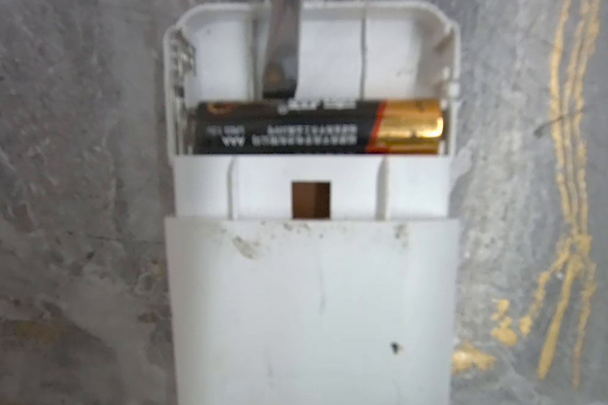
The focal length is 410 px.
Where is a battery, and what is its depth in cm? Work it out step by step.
Location: (247, 127)
Edges: (189, 126), (443, 126)
Size in pixels = 443 - 189 = 254 px
Real size ~ 4.4 cm
Distance from the camera = focal length * real size / size in pixels = 410 * 4.4 / 254 = 7.1 cm
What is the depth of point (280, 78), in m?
0.07
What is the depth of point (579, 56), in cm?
8.0
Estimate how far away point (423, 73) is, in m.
0.08
